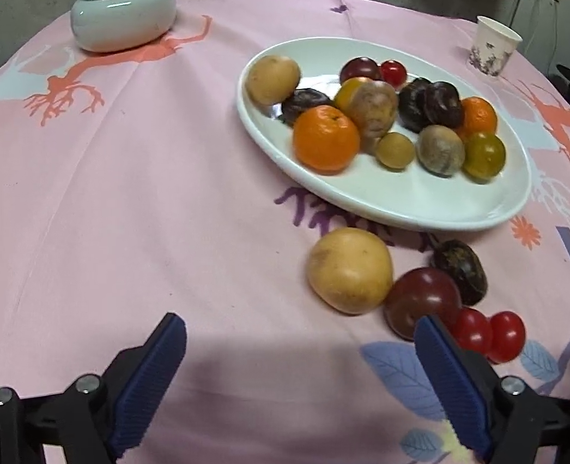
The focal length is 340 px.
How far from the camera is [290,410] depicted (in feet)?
0.471

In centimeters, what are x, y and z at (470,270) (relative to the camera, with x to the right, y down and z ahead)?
(10.5, 2.2, 16.9)

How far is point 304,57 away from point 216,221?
7.90 inches

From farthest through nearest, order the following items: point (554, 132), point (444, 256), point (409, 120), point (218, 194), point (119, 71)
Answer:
point (554, 132) → point (119, 71) → point (409, 120) → point (218, 194) → point (444, 256)

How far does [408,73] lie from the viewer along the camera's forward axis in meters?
0.317

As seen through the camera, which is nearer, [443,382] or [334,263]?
[443,382]

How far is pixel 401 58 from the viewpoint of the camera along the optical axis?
0.320 m

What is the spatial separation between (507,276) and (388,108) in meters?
0.147

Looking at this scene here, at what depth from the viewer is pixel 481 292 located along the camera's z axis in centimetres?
17.0

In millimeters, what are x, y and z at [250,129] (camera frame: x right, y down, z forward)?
(-21, -64, 201)

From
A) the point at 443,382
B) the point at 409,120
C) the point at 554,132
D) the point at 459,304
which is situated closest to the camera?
the point at 443,382

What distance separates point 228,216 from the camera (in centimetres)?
20.3

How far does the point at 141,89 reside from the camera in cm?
26.8

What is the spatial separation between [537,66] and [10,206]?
1.587 m

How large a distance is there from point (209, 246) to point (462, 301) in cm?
15.0

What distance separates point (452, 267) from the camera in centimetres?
17.1

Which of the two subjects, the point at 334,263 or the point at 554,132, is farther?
the point at 554,132

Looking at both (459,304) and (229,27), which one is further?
(229,27)

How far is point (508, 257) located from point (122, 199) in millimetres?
276

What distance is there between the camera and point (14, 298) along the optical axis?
0.147m

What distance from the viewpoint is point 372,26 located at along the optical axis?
411 millimetres

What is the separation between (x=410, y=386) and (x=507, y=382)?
0.313ft

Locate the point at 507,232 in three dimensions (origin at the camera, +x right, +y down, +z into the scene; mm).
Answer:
(177, 1, 225)
